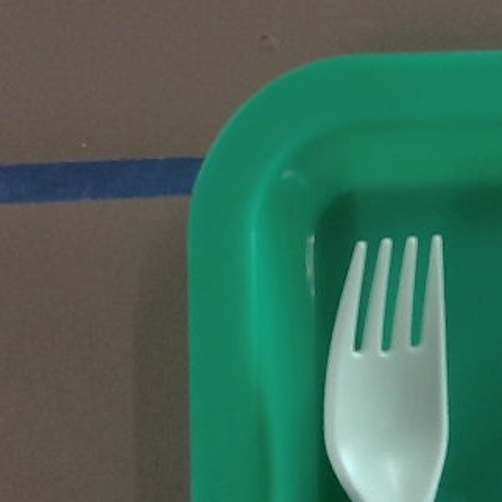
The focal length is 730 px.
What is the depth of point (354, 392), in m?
0.15
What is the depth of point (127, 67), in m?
0.18
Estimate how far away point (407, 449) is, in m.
0.14
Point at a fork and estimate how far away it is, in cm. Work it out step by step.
Position in the image: (388, 404)
Edge pixels: (325, 428), (448, 428)
Size in pixels = 448 - 325 = 123 px
Actual size ≈ 2.5 cm
Depth = focal length · actual size / size in pixels = 730 · 2.5 / 123 = 14.8 cm
